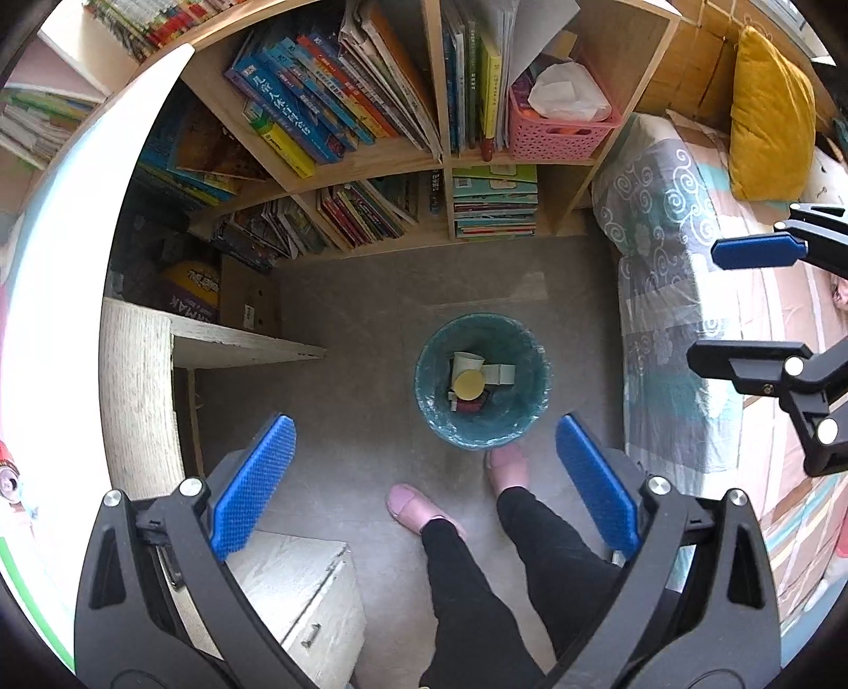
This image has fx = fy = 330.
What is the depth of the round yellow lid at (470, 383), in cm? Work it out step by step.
Actual span ≈ 7.8 cm
Endpoints: (454, 392), (484, 377)
Span in the image = √((484 - 454)² + (392 - 377)²) = 34 px
Distance from the camera = focal length · actual span / span in the image = 330 · 7.8 / 34 = 75.7 cm
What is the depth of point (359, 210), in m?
0.72
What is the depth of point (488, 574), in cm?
75.0
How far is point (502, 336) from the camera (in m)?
0.65
